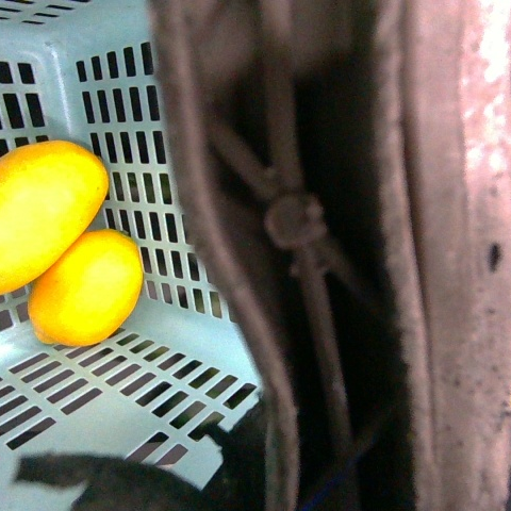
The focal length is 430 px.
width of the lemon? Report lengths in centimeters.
5.8 cm

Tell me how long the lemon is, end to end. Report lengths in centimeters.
8.8 cm

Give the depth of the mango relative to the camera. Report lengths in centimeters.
22.8 cm

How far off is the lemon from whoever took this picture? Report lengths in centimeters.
26.8 cm

